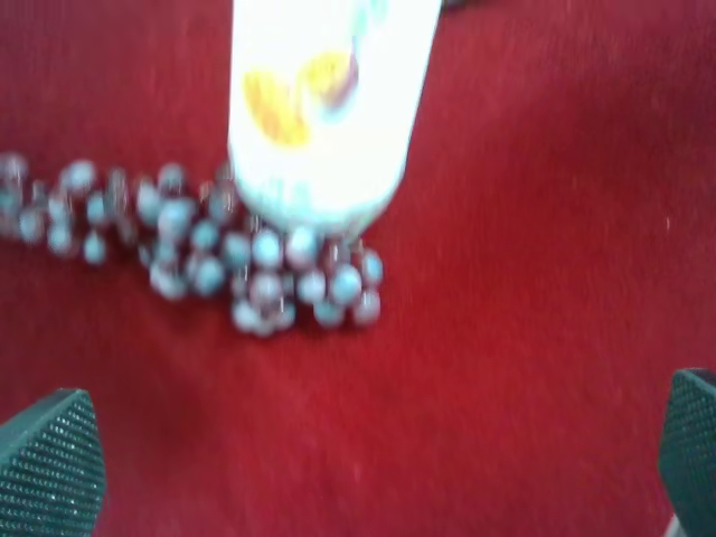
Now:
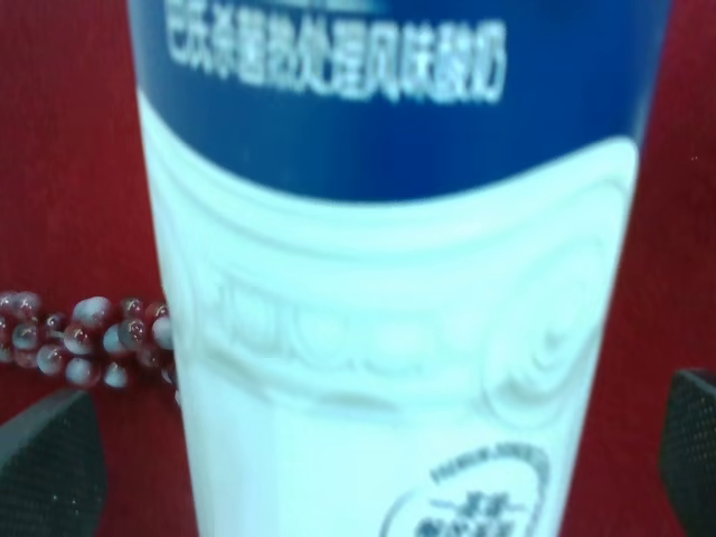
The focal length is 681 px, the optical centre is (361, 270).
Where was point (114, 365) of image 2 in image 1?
[95, 237]
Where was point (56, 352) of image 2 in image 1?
[39, 219]
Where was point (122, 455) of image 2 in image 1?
[93, 326]
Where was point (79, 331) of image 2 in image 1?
[65, 200]
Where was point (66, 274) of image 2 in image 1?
[54, 154]
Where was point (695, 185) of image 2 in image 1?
[652, 129]
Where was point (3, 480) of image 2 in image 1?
on the gripper
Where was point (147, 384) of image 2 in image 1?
[123, 263]
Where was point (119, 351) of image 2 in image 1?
[101, 222]
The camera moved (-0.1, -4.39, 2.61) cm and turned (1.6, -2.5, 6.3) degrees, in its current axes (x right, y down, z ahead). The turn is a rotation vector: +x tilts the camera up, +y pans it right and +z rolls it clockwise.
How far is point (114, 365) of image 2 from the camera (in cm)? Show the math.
Match in image 1: (95, 237)
Lens distortion: small
With the camera's turn undone = (95, 237) rotated by (-1.6, 2.5, -6.3) degrees = (128, 284)
Shift in y = 284 - 365 = -81 px
Pixels from centre = 284 - 270 = 14 px
Depth = (focal length * move down - pixels from centre * move ahead) / shift = (681 * (-4.39) - 14 * 2.61) / (-81) = (-2989.59 - 36.54) / (-81) = -3026.13 / (-81) = 37.4 cm
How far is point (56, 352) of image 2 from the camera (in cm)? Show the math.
Match in image 1: (39, 219)
Lens distortion: small
With the camera's turn undone = (39, 219) rotated by (-1.6, 2.5, -6.3) degrees = (72, 272)
Shift in y = 272 - 352 = -80 px
Pixels from centre = 272 - 270 = 2 px
Depth = (focal length * move down - pixels from centre * move ahead) / shift = (681 * (-4.39) - 2 * 2.61) / (-80) = (-2989.59 - 5.22) / (-80) = -2994.81 / (-80) = 37.4 cm
